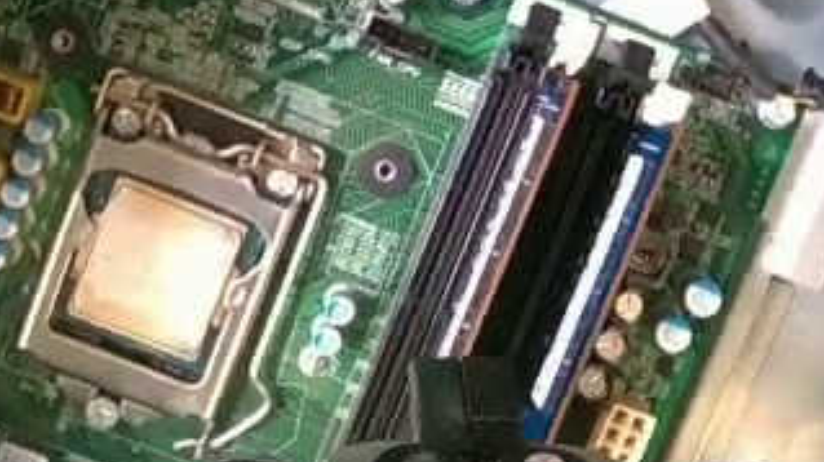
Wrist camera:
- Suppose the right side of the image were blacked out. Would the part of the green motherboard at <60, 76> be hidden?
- no
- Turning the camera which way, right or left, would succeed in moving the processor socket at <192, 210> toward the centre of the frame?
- left
